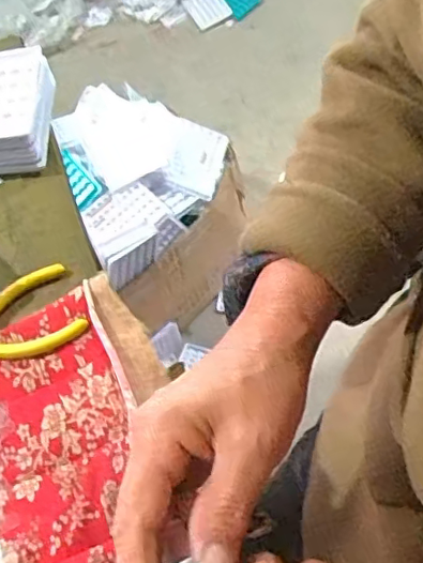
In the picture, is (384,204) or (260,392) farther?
(384,204)

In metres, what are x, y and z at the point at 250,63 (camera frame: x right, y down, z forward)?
(0.095, -0.537, 1.536)

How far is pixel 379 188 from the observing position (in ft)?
0.995

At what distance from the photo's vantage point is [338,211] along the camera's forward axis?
0.985 ft

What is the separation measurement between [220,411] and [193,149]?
2.398ft

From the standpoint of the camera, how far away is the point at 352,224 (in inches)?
11.78

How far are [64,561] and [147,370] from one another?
0.110 m

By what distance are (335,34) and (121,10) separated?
0.562 meters

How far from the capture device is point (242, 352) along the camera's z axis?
11.11 inches

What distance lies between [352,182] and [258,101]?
121.9 cm

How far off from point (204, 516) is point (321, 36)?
5.031 ft

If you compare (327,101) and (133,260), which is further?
(133,260)

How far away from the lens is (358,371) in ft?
1.512

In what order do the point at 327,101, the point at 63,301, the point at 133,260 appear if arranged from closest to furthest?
the point at 327,101, the point at 63,301, the point at 133,260

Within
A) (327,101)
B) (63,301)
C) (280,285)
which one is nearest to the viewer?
(280,285)

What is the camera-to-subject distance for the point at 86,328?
37.3cm

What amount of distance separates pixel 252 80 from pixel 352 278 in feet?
4.283

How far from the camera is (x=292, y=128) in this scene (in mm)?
1404

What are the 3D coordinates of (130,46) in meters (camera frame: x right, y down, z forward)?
(-0.209, -0.602, 1.591)

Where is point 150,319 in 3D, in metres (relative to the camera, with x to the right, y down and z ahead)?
(-0.103, 0.065, 1.035)

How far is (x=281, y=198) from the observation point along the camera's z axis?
1.038 ft

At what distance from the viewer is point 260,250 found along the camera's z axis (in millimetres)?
319
